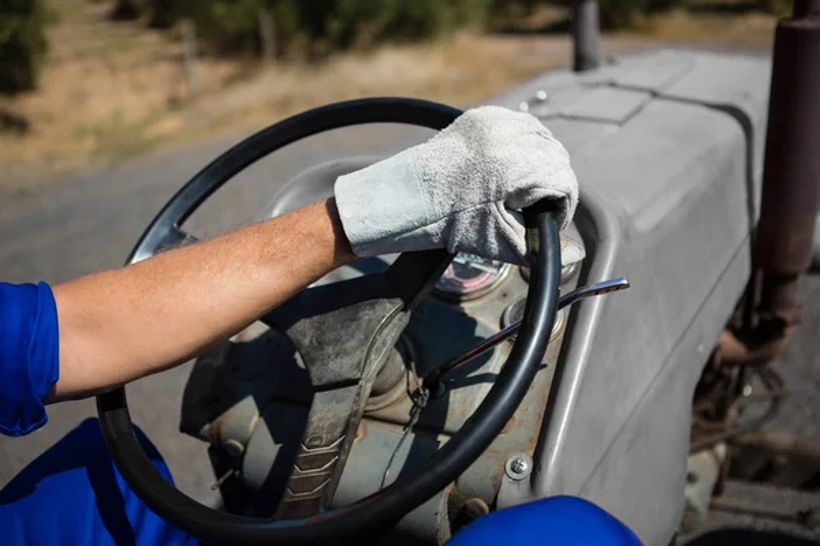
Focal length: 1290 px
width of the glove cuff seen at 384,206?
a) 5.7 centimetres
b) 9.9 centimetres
b
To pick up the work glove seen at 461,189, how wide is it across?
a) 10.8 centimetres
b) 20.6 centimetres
a
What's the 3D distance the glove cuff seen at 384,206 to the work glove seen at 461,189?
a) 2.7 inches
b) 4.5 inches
a
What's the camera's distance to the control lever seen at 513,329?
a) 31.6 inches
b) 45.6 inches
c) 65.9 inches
b
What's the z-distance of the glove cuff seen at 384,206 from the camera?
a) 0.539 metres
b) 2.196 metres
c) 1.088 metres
c
